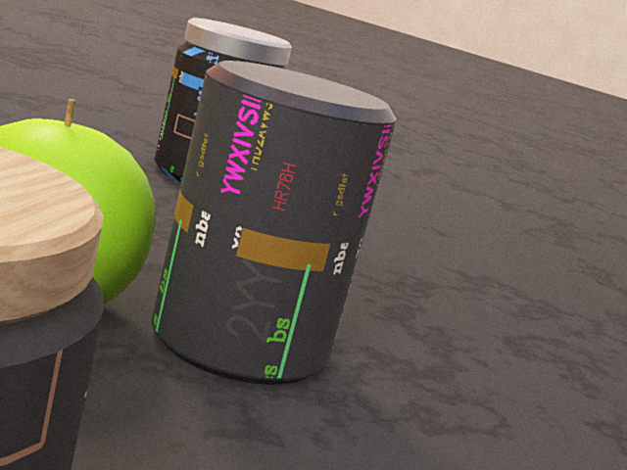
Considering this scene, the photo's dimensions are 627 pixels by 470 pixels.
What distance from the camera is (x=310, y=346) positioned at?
0.355 meters

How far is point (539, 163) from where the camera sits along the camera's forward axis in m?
1.092

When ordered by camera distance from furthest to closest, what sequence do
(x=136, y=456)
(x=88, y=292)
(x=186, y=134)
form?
1. (x=186, y=134)
2. (x=136, y=456)
3. (x=88, y=292)

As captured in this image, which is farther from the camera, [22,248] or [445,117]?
[445,117]

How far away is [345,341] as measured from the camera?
0.418 m

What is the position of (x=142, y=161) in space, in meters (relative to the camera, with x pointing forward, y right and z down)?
(0.634, -0.116, -0.050)

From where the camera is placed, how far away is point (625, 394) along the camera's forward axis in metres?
0.443

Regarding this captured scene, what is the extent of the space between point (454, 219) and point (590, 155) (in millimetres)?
651

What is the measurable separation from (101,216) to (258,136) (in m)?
0.141

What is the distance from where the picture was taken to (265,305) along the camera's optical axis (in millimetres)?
340

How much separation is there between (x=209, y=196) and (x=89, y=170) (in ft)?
0.142

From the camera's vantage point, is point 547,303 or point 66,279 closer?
point 66,279

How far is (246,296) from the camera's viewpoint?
1.113 feet

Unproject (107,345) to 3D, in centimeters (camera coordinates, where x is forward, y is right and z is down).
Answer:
(35.4, -7.8, 4.2)

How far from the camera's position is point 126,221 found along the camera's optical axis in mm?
342

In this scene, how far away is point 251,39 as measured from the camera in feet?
1.889
